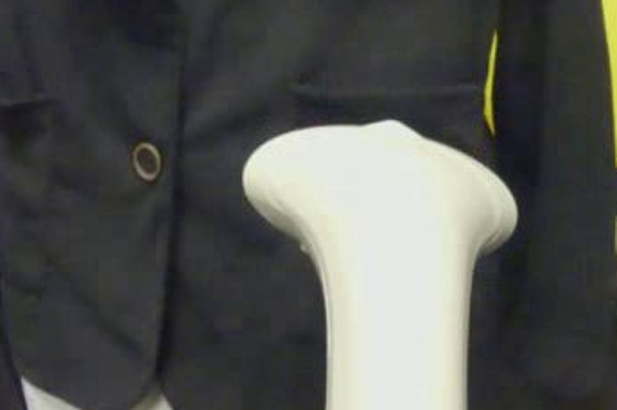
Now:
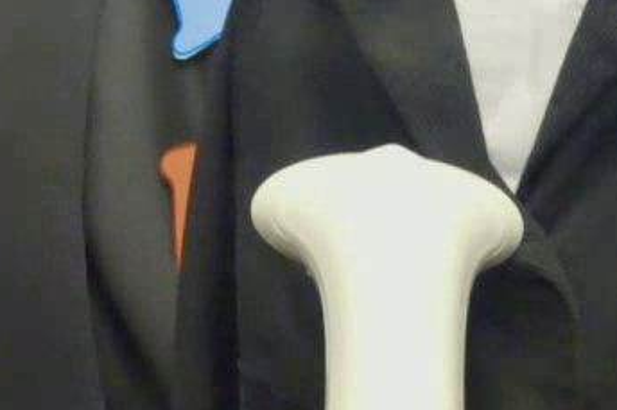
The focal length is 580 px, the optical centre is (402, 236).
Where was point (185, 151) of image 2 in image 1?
out of view
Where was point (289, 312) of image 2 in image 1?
[17, 57]
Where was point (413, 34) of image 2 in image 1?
out of view
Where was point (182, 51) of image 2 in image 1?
out of view
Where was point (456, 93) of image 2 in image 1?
out of view
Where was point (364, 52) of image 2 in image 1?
out of view
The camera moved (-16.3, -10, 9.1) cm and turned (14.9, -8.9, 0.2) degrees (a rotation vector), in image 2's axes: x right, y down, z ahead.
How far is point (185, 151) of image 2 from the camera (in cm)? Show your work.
Match in image 1: out of view, so can't triangulate
Estimated depth ≈ 78.5 cm
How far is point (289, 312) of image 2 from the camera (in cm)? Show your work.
Match in image 1: (17, 57)
Lens distortion: too large to triangulate
Estimated depth ≈ 30.7 cm
